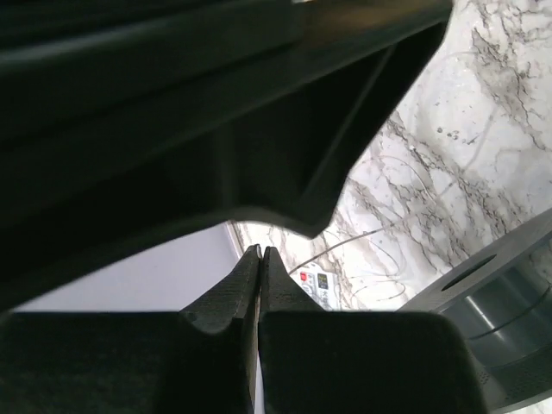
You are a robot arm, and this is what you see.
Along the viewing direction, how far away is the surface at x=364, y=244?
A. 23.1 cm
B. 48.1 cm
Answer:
B
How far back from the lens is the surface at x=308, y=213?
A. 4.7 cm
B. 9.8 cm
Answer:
B
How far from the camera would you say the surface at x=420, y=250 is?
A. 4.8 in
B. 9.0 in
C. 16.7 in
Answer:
C
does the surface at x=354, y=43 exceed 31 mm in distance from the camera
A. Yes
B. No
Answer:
A
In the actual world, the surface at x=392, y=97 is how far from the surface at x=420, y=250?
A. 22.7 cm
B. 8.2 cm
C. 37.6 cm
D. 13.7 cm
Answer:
C
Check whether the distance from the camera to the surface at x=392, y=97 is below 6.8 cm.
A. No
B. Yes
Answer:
A
